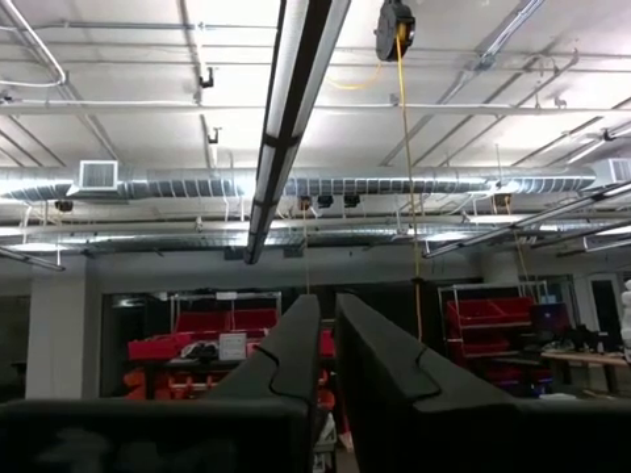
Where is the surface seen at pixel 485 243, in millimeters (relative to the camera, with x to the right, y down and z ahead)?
(2223, 97, 5752)

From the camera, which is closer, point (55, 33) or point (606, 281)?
point (55, 33)

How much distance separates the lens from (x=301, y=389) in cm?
6.0

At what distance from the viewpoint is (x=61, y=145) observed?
3691 mm

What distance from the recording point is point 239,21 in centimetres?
254.1

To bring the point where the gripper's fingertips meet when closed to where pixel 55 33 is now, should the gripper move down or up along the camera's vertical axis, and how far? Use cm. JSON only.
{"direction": "up", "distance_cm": 127.2}

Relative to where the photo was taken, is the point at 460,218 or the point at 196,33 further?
the point at 460,218

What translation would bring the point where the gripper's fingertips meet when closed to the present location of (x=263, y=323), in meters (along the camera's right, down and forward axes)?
(-0.605, 0.986, 4.736)

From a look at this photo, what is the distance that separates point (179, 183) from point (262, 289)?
175.5cm

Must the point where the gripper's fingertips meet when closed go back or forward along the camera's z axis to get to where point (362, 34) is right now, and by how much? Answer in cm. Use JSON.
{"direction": "forward", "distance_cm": 266.0}

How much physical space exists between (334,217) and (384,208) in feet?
2.063

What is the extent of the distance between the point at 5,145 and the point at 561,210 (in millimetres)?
5925

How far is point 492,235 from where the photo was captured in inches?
219.56

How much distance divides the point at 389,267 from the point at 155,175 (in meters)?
3.103

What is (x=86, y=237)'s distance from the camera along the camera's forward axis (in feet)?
15.500

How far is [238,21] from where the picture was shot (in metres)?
2.540

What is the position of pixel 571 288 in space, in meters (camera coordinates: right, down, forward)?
(3.162, 0.647, 5.489)

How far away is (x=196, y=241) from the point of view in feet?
16.649

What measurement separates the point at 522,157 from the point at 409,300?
2132mm

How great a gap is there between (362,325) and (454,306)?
583.8 cm

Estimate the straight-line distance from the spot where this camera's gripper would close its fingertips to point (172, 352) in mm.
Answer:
2762

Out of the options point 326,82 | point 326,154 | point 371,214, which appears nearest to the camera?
point 326,82

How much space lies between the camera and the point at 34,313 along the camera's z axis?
470.7 cm

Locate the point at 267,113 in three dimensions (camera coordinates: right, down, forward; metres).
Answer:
(-0.244, -0.616, 2.124)

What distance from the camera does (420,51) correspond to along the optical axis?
300.3 cm

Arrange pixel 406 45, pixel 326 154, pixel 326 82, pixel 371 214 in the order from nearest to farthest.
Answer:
1. pixel 406 45
2. pixel 326 82
3. pixel 326 154
4. pixel 371 214

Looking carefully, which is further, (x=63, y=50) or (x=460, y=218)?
(x=460, y=218)
